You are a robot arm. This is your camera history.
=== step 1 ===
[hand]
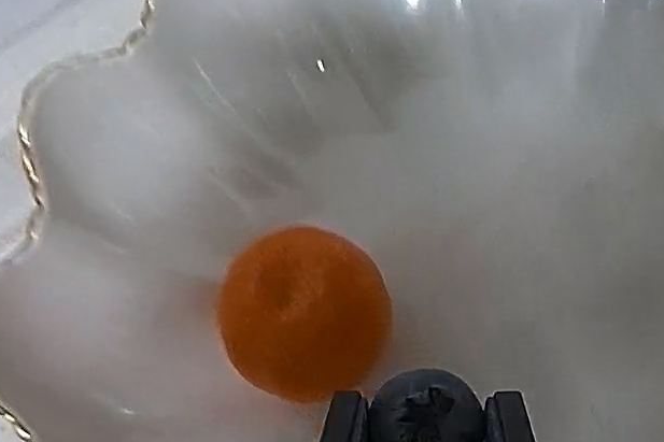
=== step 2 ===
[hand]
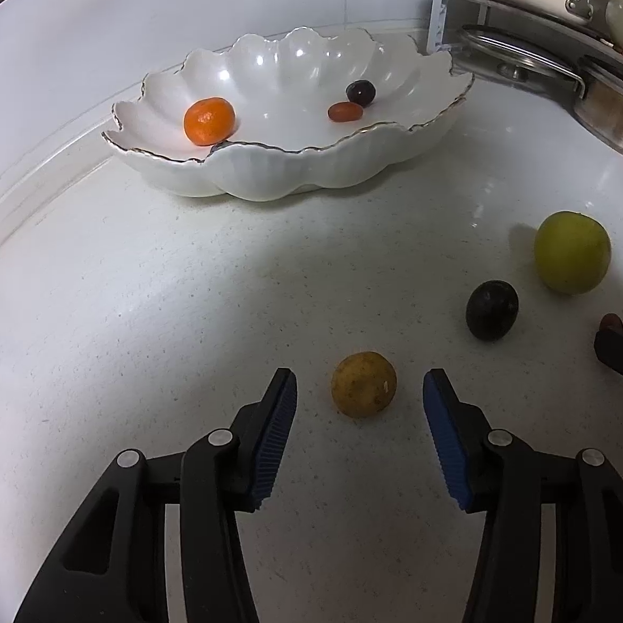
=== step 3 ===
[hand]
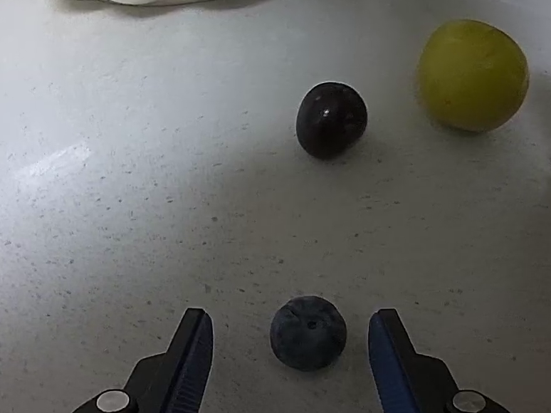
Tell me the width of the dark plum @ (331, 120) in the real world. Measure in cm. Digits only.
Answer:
3.0
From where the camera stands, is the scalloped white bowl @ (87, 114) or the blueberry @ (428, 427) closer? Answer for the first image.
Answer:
blueberry
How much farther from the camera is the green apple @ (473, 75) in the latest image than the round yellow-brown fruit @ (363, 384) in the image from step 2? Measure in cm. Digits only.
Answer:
3.2
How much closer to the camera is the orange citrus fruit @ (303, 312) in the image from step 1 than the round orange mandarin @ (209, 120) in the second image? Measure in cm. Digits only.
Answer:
6.0
